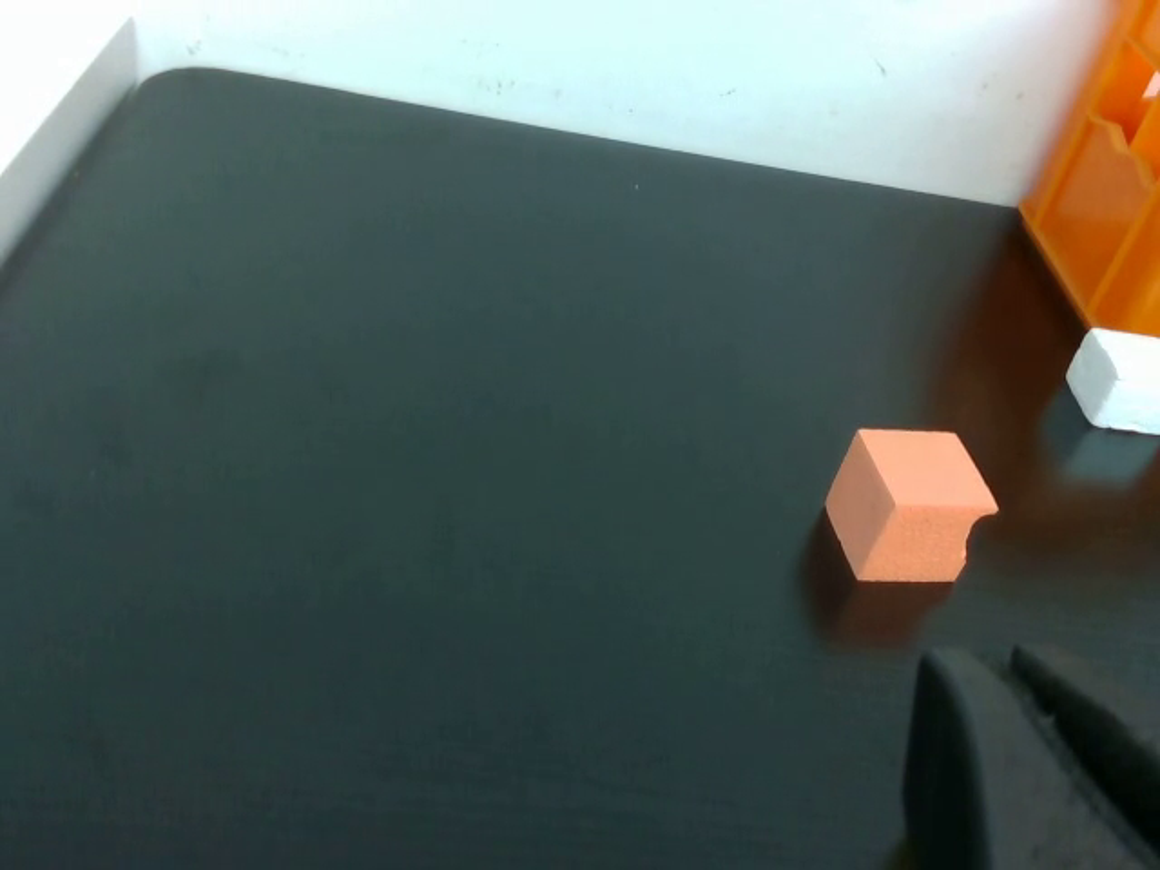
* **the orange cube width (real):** 6.0 cm.
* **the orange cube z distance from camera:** 36.5 cm.
